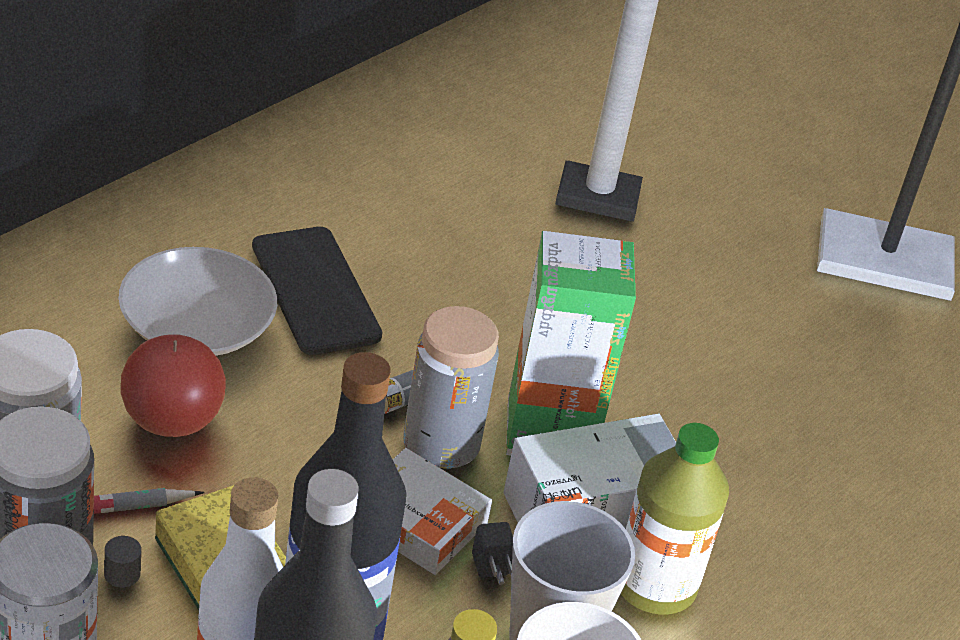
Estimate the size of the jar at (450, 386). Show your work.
Physical size ~ 13.4 cm
Endpoints: (435, 464), (466, 307)
Size in pixels = sqrt((466 - 435)**2 + (464 - 307)**2) = 160 px
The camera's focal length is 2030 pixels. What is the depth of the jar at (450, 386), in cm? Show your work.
Depth = focal length * physical size / size in pixels = 2030 * 13.4 / 160 = 170.0 cm
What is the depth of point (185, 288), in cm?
176.0
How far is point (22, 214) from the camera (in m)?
1.946
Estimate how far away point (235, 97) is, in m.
2.094
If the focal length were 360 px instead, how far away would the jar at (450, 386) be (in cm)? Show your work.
Depth = focal length * physical size / size in pixels = 360 * 13.4 / 160 = 30.1 cm
